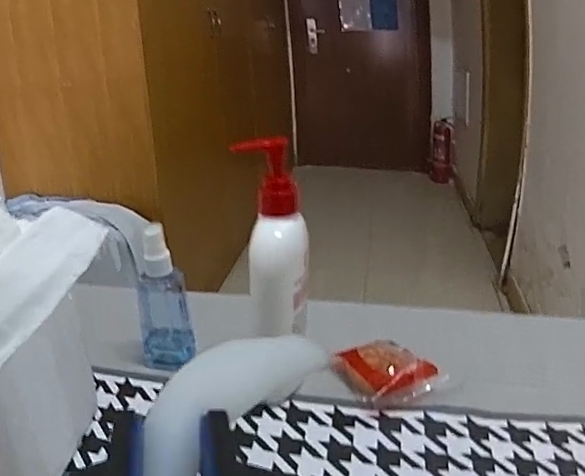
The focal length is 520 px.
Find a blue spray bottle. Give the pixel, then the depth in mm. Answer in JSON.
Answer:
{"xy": [164, 309], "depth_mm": 412}

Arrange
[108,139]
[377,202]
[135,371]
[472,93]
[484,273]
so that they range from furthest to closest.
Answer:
1. [377,202]
2. [472,93]
3. [484,273]
4. [108,139]
5. [135,371]

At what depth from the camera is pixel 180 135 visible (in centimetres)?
162.2

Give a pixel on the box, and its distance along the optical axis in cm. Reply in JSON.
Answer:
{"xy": [19, 417], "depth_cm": 25.1}

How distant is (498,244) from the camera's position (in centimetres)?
253.6

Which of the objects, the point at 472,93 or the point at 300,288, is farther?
the point at 472,93

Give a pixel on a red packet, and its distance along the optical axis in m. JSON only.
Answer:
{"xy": [385, 371], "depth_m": 0.393}

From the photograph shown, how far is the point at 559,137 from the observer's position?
1.523m

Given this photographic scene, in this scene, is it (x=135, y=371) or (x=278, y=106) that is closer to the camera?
(x=135, y=371)

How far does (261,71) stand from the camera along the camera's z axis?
2.783m

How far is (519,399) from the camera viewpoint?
38.9 centimetres

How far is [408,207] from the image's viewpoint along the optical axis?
3100mm

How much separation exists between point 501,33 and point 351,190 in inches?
57.68

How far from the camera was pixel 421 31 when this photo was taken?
3.441 meters

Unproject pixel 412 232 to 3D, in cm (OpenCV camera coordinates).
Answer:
(65.9, -4.0, 275.1)

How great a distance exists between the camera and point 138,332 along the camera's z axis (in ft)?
1.575

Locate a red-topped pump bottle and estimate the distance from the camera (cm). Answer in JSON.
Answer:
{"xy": [277, 258], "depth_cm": 34.8}

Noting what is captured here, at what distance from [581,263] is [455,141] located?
2.259 meters

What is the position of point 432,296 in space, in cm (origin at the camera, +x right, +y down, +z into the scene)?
(60.1, 23.2, 211.3)

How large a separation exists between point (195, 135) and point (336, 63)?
7.211 ft

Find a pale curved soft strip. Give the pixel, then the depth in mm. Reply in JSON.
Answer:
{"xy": [218, 392], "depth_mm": 129}

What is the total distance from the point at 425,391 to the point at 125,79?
4.074 feet
